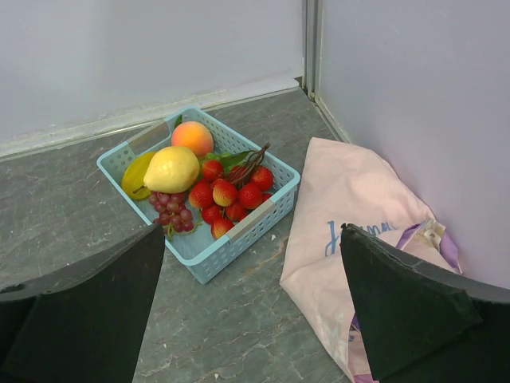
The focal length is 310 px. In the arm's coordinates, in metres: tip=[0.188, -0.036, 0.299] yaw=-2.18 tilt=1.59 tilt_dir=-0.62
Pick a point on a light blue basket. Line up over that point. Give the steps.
Light blue basket: pixel (209, 259)
Spot straight below the gripper: (284, 363)
Gap right in the picture ≈ -0.087 m
Gap up in the picture ≈ 0.114 m
Picture right, in the arm's axes = (cos(yaw), sin(yaw)) = (cos(-2.18), sin(-2.18)) = (-0.572, -0.820)
Picture up, in the arm's axes = (-sin(yaw), cos(yaw)) = (0.820, -0.572)
Move = gap right * picture right + gap up * picture up = -0.087 * (-0.572, -0.820) + 0.114 * (0.820, -0.572) = (0.143, 0.006) m
Target = tip + move = (0.188, -0.036) + (0.143, 0.006) = (0.331, -0.030) m
Distance to move = sqrt(0.143^2 + 0.006^2) = 0.143 m
Lined up before the move (within 0.02 m)? 0.143 >= 0.02, so no
